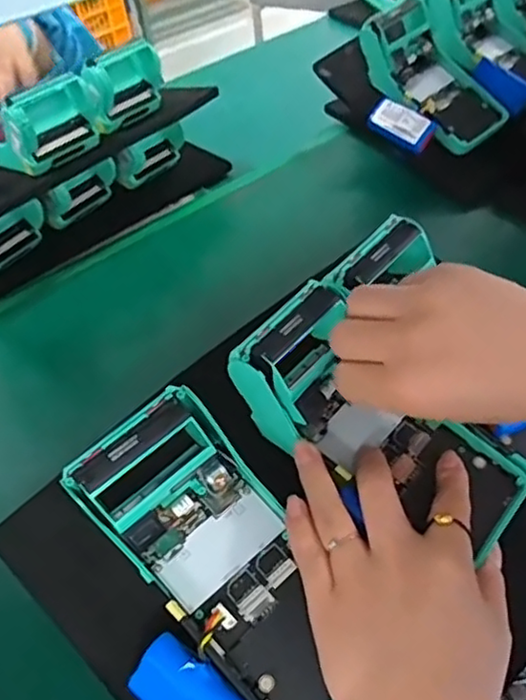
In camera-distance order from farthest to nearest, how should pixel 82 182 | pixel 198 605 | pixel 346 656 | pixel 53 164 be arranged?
1. pixel 82 182
2. pixel 53 164
3. pixel 198 605
4. pixel 346 656

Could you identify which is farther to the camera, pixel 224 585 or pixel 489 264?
pixel 489 264

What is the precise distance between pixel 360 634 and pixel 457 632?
4.2cm

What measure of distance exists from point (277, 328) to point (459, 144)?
449mm

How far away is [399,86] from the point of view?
2.387ft

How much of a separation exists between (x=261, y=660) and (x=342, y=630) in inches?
2.05

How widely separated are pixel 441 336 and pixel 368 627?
0.14 m

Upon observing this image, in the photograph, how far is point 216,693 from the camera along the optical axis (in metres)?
0.28

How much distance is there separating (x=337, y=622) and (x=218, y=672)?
64 mm

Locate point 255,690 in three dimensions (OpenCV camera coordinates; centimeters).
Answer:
(-0.4, 16.3, 28.7)

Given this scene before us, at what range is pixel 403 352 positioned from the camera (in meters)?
0.30

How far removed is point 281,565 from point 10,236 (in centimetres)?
48.6

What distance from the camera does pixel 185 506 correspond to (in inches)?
12.66

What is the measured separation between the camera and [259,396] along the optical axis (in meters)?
0.34

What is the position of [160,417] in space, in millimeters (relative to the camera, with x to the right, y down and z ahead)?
(-49, 34, 309)

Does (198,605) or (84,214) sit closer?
(198,605)

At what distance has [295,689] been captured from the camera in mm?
287

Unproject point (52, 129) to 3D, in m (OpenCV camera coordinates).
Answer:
(-0.184, -0.192, 0.611)

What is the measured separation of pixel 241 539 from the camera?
13.00 inches

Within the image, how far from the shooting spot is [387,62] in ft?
2.35

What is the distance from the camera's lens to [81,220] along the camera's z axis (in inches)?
28.54

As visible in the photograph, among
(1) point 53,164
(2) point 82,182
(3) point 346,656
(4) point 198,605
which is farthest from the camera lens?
(2) point 82,182

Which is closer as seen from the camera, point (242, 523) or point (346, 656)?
point (346, 656)
